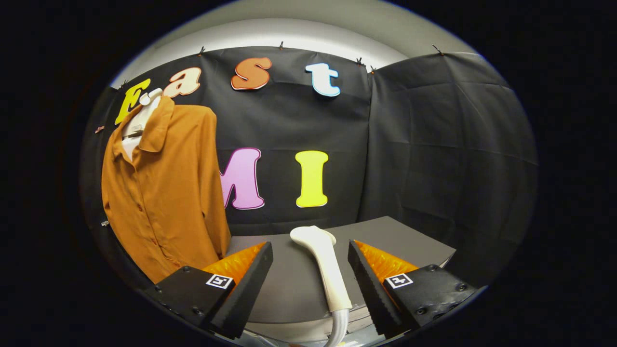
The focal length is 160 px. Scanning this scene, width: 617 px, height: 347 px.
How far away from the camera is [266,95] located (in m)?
0.639

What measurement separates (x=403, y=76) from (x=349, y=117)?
527mm

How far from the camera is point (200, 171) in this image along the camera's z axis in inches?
9.50

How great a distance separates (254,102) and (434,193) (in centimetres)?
100.7

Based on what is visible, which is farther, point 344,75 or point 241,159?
point 344,75

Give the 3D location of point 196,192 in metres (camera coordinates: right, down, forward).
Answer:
(-0.210, 0.026, 0.232)

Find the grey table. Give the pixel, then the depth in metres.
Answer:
[409,246], 0.309 metres

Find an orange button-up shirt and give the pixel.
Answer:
[166, 193]

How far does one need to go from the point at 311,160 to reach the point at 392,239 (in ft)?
1.854

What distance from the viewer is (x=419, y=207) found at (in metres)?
0.674

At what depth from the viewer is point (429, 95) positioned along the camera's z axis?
549 mm

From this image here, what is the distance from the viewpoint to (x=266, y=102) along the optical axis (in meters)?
0.648

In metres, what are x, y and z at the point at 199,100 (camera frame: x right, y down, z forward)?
(-0.524, -0.425, 0.498)

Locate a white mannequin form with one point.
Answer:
[140, 120]

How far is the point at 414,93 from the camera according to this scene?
62.7 cm

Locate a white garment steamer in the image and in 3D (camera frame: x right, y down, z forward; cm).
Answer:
[323,260], at (2.0, 16.8, 25.3)

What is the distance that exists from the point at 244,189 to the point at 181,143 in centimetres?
48.6

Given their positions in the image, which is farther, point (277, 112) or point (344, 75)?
point (344, 75)

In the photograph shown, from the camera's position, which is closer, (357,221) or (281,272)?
(281,272)

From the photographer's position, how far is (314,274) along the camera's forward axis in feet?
0.849

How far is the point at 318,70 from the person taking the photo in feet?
2.268
